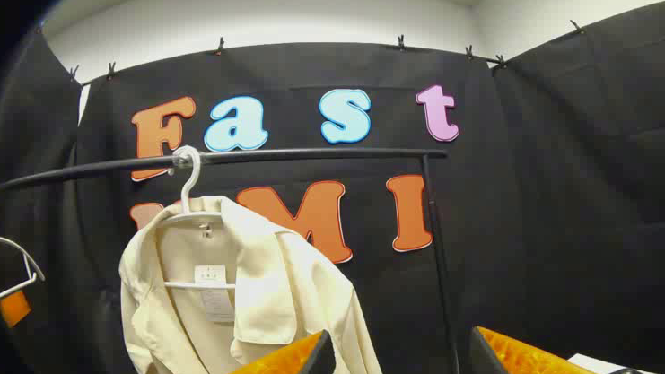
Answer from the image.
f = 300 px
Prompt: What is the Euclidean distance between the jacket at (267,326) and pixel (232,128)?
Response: 93.9 centimetres.

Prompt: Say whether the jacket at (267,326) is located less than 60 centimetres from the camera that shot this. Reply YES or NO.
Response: YES.

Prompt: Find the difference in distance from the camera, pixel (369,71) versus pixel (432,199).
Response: 62.3 centimetres.

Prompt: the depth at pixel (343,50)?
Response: 114.7 centimetres.

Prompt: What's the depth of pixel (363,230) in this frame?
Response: 103.5 centimetres.

